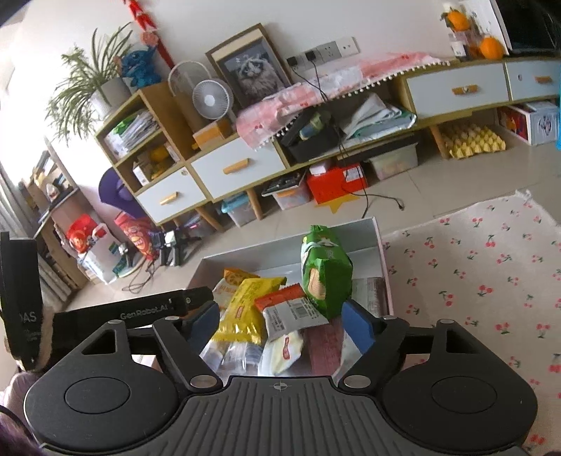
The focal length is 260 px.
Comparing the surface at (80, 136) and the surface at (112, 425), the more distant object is the surface at (80, 136).
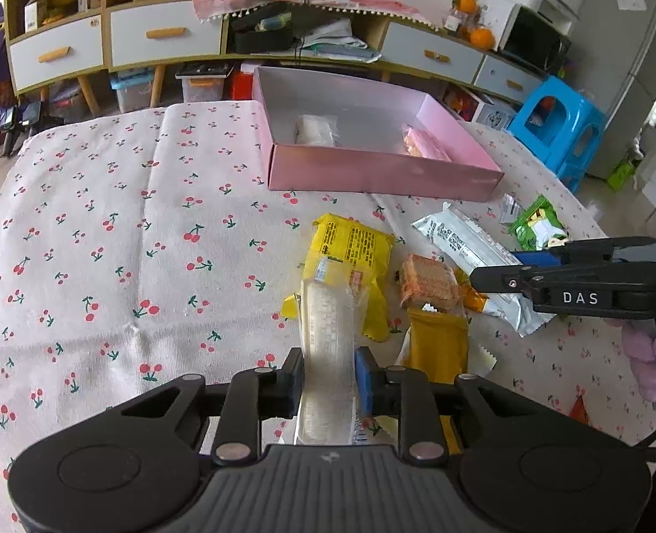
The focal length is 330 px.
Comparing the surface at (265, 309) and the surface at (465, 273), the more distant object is the surface at (465, 273).
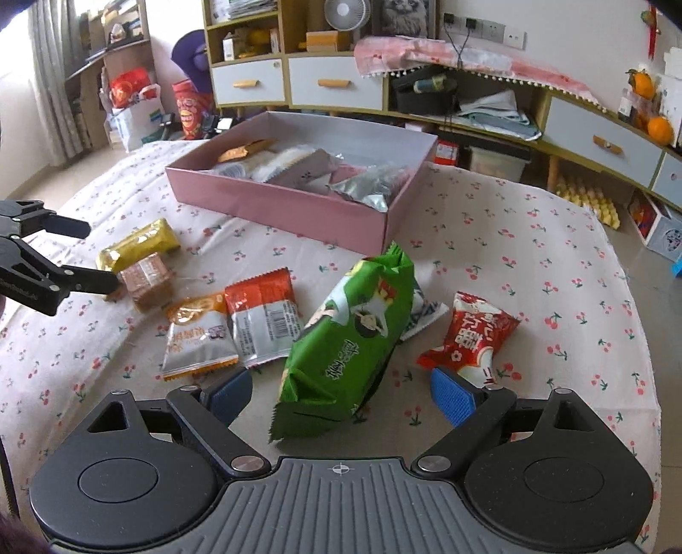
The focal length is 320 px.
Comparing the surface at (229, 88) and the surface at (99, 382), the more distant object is the surface at (229, 88).
